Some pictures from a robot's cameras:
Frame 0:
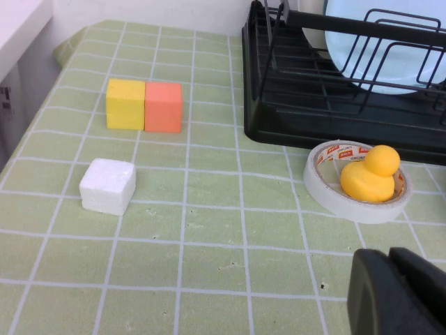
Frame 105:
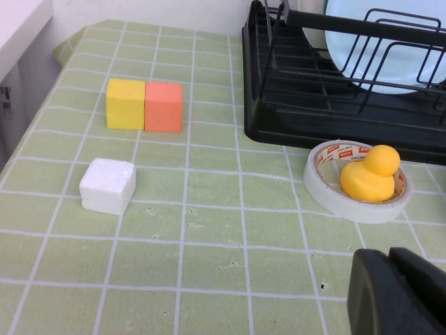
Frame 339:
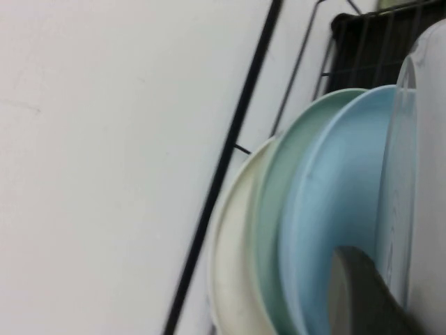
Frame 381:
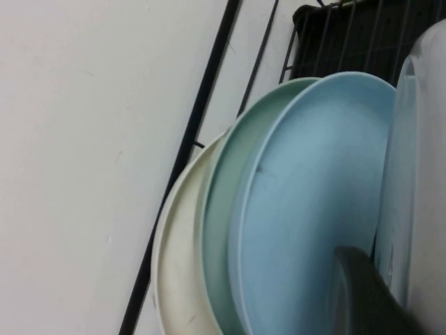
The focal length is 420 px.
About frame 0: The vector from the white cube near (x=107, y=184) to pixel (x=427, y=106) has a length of 15 inches.
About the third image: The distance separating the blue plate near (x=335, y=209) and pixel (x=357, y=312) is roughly 7 inches.
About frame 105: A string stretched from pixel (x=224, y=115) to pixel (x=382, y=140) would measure 7 inches.
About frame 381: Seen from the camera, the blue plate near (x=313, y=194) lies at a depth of 10 inches.
